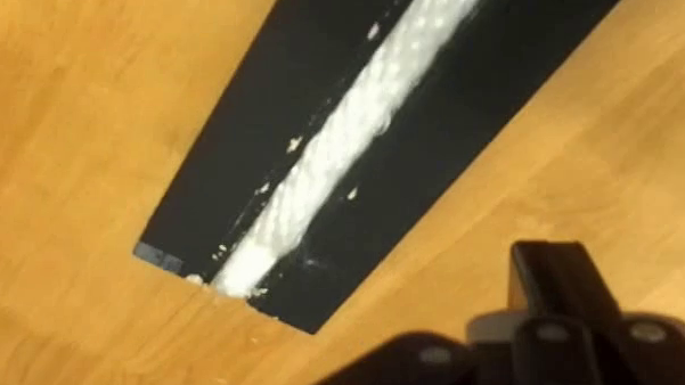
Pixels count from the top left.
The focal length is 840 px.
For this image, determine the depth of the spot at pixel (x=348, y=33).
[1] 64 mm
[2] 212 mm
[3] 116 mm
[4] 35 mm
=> 2
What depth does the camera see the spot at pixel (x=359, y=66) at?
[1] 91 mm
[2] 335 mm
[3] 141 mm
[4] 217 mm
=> 4
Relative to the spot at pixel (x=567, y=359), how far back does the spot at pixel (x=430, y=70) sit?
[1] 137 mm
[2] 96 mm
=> 2
